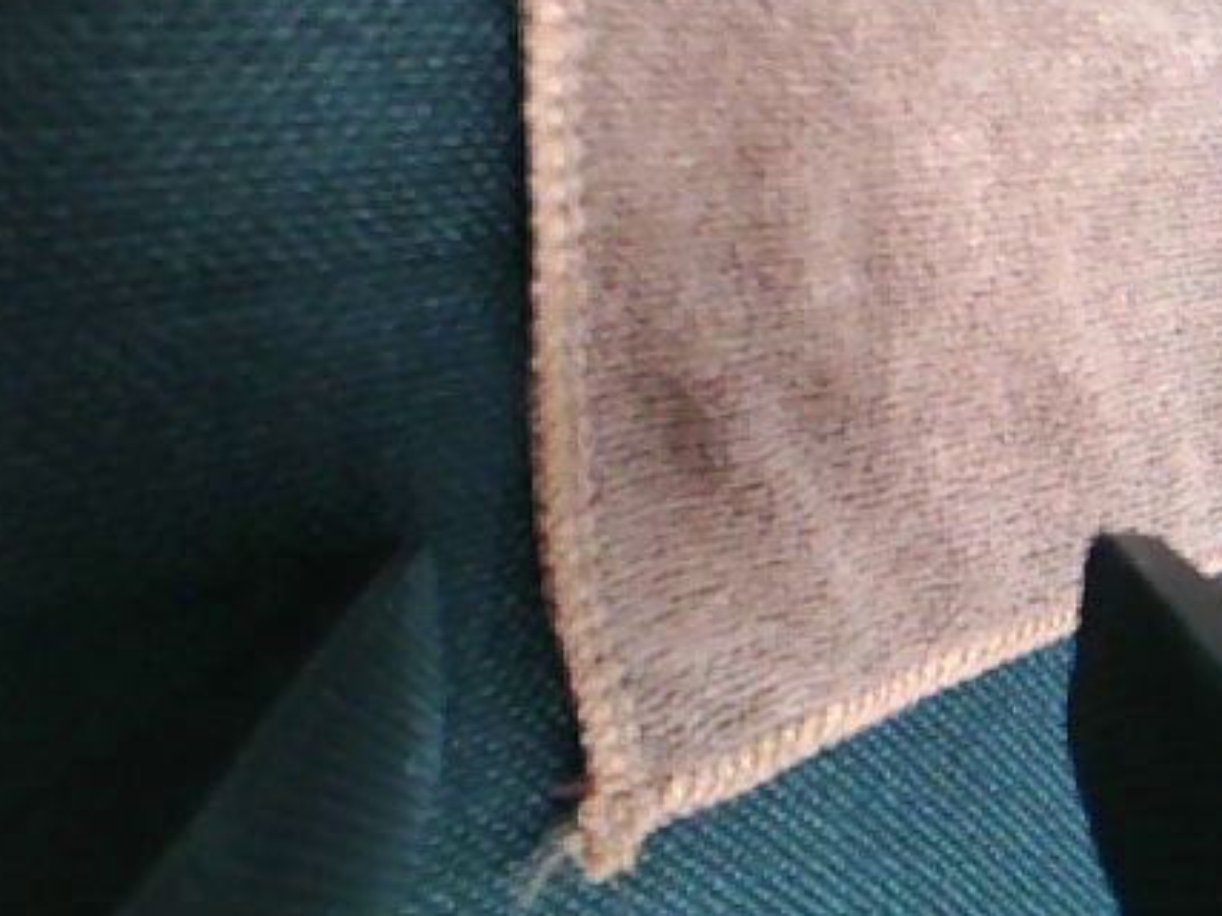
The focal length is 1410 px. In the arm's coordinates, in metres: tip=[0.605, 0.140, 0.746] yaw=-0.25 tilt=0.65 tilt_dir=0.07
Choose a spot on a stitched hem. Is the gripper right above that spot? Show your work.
Stitched hem: pixel (545, 216)
Spot straight below the gripper: (632, 566)
Error right in the picture ~ -0.009 m
Error up in the picture ~ 0.035 m
Picture right, in the arm's axes = (cos(yaw), sin(yaw)) = (cos(-0.25), sin(-0.25)) = (0.969, -0.247)
Picture up, in the arm's axes = (-sin(yaw), cos(yaw)) = (0.247, 0.969)
Move = error right * picture right + error up * picture up = -0.009 * (0.969, -0.247) + 0.035 * (0.247, 0.969) = (0.000, 0.036) m
New position = tip + move = (0.605, 0.140) + (0.000, 0.036) = (0.605, 0.176) m
Length of the move = sqrt(0.000**2 + 0.036**2) = 0.036 m
Lined up (within 0.02 m)? 0.036 >= 0.02, so no
